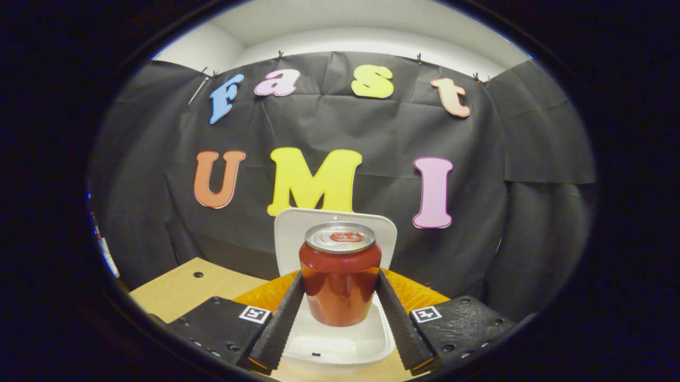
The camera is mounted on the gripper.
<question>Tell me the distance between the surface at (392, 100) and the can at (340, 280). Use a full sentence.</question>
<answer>The real-world distance between the surface at (392, 100) and the can at (340, 280) is approximately 763 millimetres.</answer>
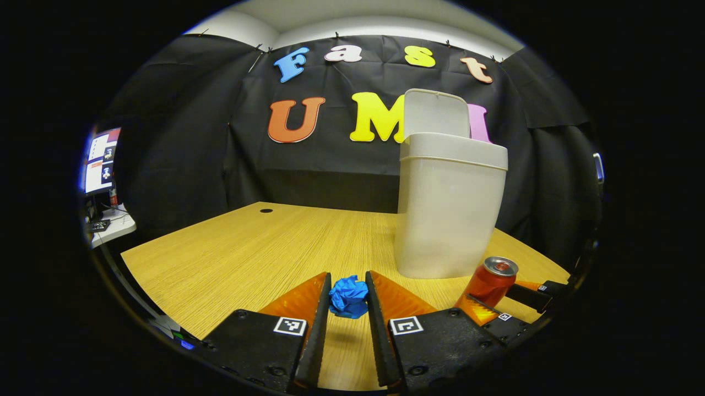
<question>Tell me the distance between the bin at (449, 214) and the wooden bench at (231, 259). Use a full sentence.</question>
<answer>The real-world distance between the bin at (449, 214) and the wooden bench at (231, 259) is approximately 430 millimetres.</answer>
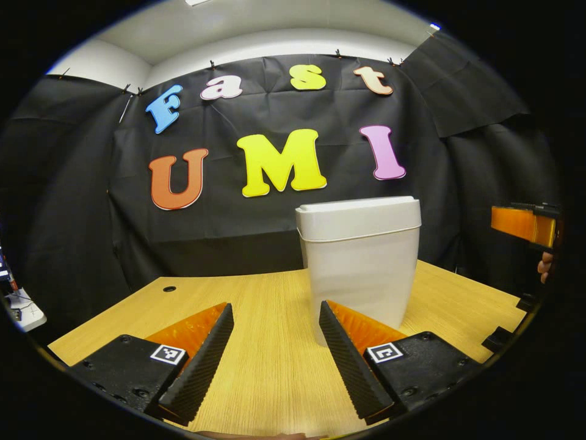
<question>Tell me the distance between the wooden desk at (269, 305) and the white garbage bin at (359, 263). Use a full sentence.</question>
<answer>The real-world distance between the wooden desk at (269, 305) and the white garbage bin at (359, 263) is approximately 329 millimetres.</answer>
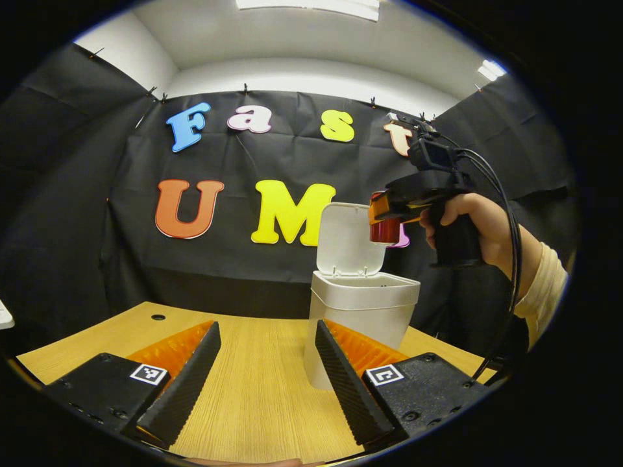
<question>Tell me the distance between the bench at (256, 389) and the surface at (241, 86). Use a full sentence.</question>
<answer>The real-world distance between the bench at (256, 389) and the surface at (241, 86) is approximately 1440 millimetres.</answer>
